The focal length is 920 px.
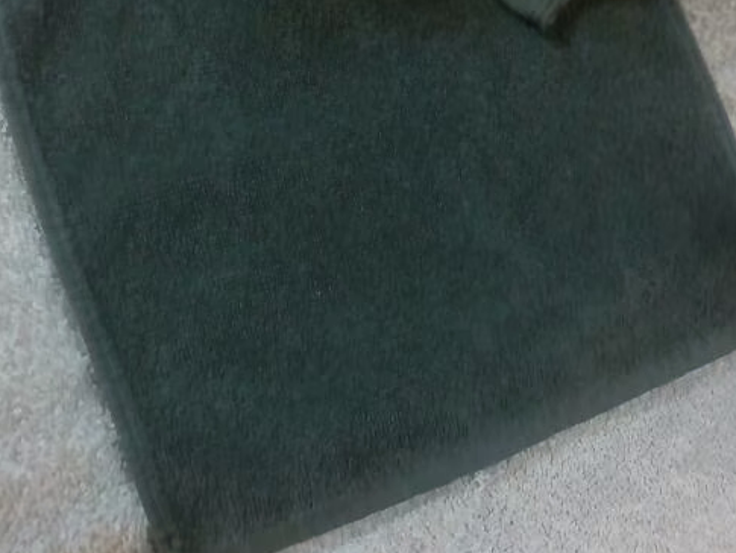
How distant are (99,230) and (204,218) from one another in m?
0.037

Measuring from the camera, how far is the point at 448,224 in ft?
1.253

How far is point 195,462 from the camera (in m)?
0.332

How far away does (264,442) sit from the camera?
0.341 metres

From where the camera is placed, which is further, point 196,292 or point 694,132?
point 694,132

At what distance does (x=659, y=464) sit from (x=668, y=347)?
0.052 m

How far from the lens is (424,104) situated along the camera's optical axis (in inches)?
15.40

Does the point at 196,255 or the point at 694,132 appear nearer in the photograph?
the point at 196,255

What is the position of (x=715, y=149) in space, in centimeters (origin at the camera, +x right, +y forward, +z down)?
(16.4, 43.4, -6.0)

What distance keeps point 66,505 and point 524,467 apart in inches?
6.92

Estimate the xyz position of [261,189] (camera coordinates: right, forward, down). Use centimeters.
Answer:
(-4.1, 36.2, -3.4)

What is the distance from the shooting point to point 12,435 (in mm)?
321

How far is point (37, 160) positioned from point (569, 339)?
21.9 cm

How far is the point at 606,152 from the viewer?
414 mm

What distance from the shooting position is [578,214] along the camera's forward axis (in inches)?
15.85

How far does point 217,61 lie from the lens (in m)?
0.369

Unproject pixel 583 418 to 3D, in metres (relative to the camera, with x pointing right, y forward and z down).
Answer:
(0.091, 0.385, 0.060)

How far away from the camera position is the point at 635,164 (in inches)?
16.44

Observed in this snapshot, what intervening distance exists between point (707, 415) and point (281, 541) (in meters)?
0.201

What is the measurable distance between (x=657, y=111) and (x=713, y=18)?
0.065 metres
